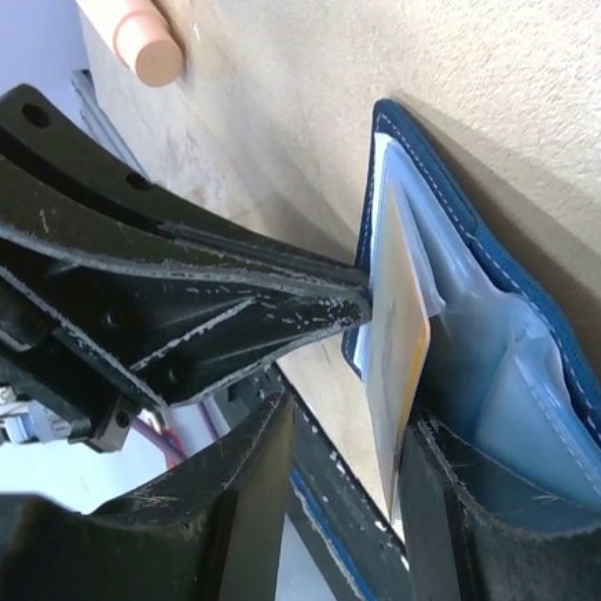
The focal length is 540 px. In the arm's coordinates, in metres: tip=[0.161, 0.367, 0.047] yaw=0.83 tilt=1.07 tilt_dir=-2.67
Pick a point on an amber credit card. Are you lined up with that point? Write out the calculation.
Amber credit card: at (399, 323)
Where the gripper would land if it went straight down: (383, 387)
Gap right in the image ~ 0.008 m
Gap up in the image ~ 0.026 m
Image right, in the arm's axes = (cos(yaw), sin(yaw)) = (cos(0.83), sin(0.83)) = (0.675, 0.738)
Image up, in the arm's axes = (-sin(yaw), cos(yaw)) = (-0.738, 0.675)
Move = gap right * image right + gap up * image up = 0.008 * (0.675, 0.738) + 0.026 * (-0.738, 0.675) = (-0.014, 0.023) m
Goal = tip + move = (0.161, 0.367) + (-0.014, 0.023) = (0.147, 0.390) m
Length of the move = sqrt((-0.014)**2 + 0.023**2) = 0.027 m
Lined up (within 0.02 m)? 0.027 >= 0.02, so no
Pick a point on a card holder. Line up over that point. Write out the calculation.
Card holder: at (509, 381)
Where the gripper would land if it went straight down: (383, 387)
Gap right in the image ~ 0.040 m
Gap up in the image ~ 0.027 m
Image right, in the arm's axes = (cos(yaw), sin(yaw)) = (cos(0.83), sin(0.83)) = (0.675, 0.738)
Image up, in the arm's axes = (-sin(yaw), cos(yaw)) = (-0.738, 0.675)
Move = gap right * image right + gap up * image up = 0.040 * (0.675, 0.738) + 0.027 * (-0.738, 0.675) = (0.007, 0.048) m
Goal = tip + move = (0.161, 0.367) + (0.007, 0.048) = (0.168, 0.415) m
Length of the move = sqrt(0.007**2 + 0.048**2) = 0.049 m
Already lined up (within 0.02 m)? 0.049 >= 0.02, so no
